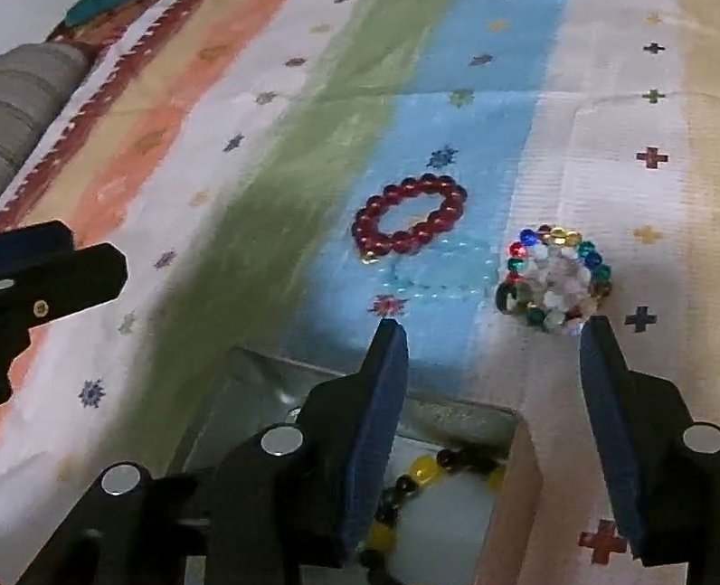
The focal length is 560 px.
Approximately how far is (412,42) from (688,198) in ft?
0.966

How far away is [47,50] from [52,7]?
1.039 feet

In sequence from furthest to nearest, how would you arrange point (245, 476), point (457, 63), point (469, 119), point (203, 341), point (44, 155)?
point (44, 155)
point (457, 63)
point (469, 119)
point (203, 341)
point (245, 476)

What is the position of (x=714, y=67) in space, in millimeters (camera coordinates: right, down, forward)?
(253, -161, 320)

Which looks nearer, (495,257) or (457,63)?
(495,257)

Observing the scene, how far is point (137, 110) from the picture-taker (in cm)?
57.4

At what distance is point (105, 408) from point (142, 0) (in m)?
0.731

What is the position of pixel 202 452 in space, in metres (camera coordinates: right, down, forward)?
(-0.078, 0.077, 0.254)

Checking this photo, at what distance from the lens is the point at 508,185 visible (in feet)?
1.094

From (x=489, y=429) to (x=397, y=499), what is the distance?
0.070 m

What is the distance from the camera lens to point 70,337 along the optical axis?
1.295ft

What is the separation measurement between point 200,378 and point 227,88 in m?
0.313

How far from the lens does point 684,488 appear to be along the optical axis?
2.69 inches

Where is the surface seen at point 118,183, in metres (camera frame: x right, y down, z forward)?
(-0.238, -0.093, 0.495)

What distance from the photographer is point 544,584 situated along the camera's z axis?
204 mm

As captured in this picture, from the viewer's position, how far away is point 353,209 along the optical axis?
37.2cm

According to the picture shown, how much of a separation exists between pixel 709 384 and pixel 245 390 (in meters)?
0.221

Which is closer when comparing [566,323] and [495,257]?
[566,323]

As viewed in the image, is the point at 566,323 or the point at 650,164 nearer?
the point at 566,323

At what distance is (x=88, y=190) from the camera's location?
1.690 feet

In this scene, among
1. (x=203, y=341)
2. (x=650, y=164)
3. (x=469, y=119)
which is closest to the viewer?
(x=650, y=164)

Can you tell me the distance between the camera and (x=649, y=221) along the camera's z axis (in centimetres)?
28.1

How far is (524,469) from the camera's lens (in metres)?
0.197
